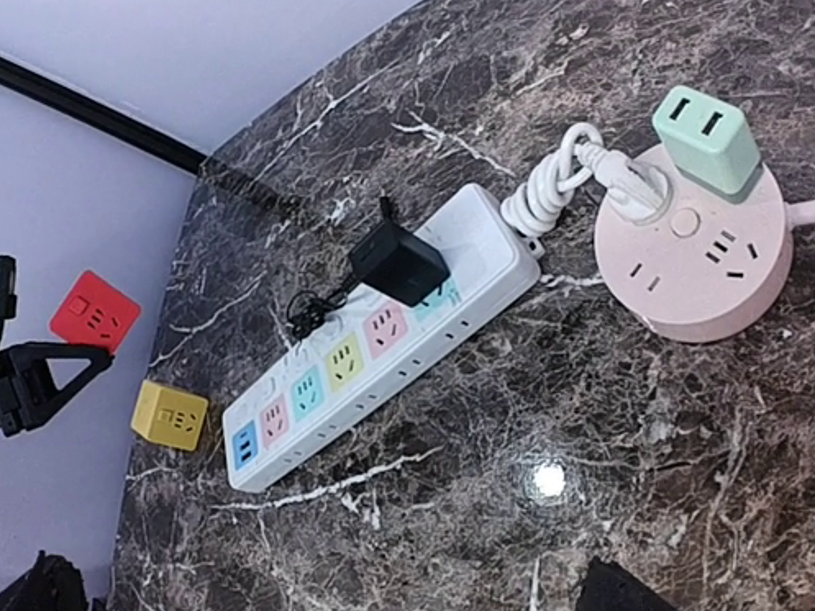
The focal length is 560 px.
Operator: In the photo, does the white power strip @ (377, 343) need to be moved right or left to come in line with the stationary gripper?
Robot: left
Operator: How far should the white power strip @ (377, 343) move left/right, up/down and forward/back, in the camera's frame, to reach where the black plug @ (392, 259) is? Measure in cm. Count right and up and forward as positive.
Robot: (0.5, 4.9, -5.1)
